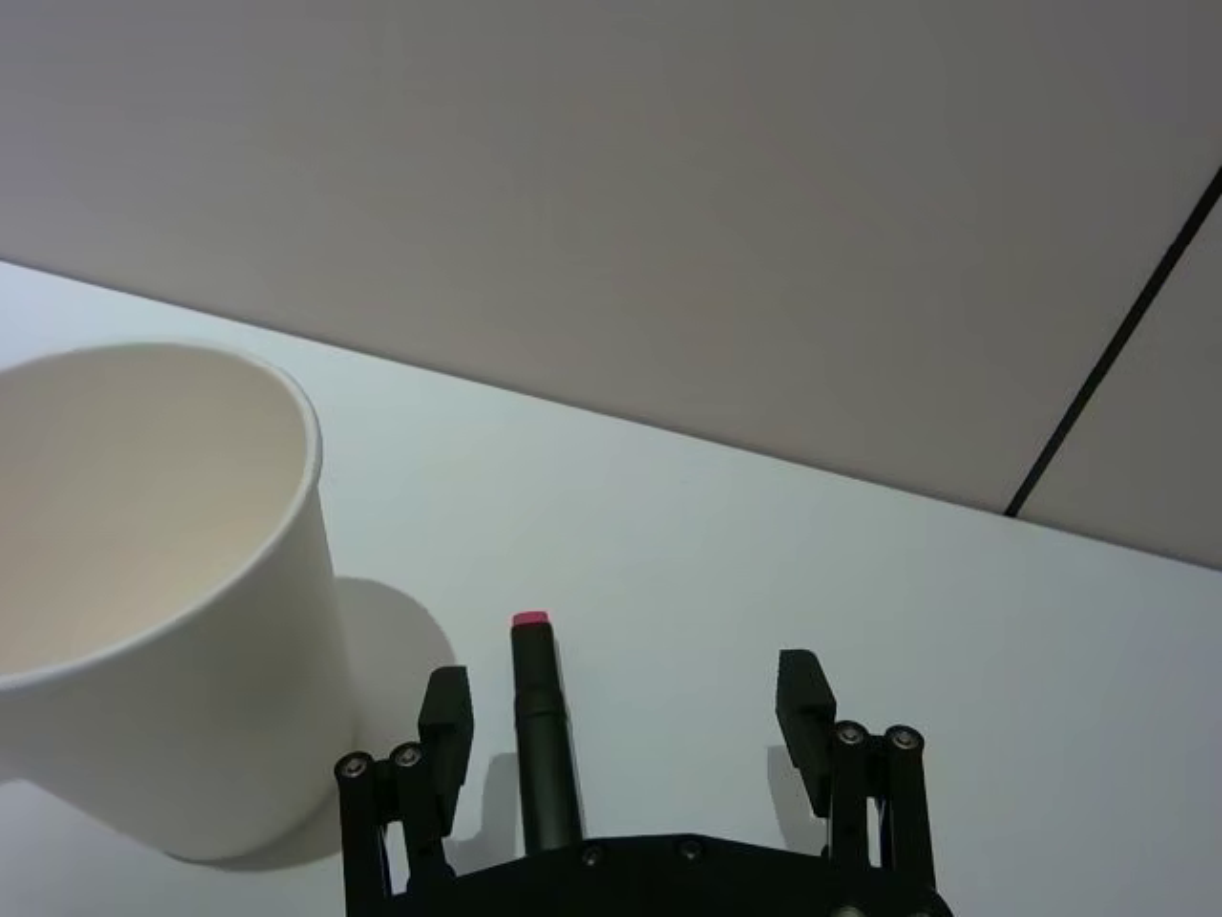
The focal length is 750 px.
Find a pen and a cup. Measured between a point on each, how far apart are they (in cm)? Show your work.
Pen: at (543, 736), depth ≈ 21.6 cm
Cup: at (155, 575), depth ≈ 20.1 cm
Difference in the image plane ≈ 11.4 cm
Depth difference = 21.6 - 20.1 = 1.5 cm
Straight-line distance = √(difference in the image plane² + depth difference²) = √(11.4² + 1.5²) = 11.5 cm
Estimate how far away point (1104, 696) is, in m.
0.26
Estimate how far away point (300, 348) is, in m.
0.36
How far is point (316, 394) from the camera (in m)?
0.34
